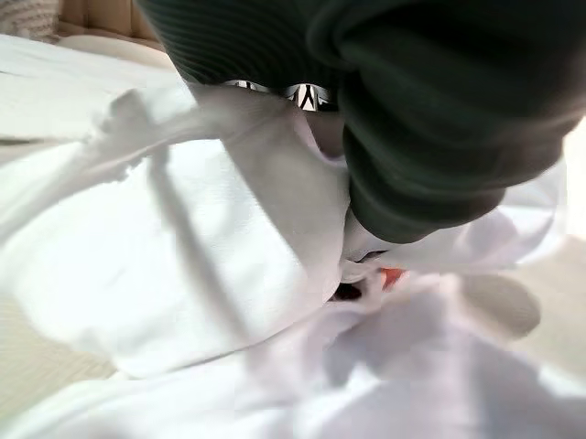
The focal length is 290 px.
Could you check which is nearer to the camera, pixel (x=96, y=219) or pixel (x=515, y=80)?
pixel (x=515, y=80)
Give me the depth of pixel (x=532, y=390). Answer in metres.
0.112 m
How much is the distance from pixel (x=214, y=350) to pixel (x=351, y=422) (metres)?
0.059 m
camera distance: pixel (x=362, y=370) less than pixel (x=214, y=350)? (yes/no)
no
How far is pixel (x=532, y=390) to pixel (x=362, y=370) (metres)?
0.067 m
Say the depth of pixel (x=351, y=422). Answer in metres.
0.099 m
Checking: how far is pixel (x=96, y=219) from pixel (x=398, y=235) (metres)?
0.074 m
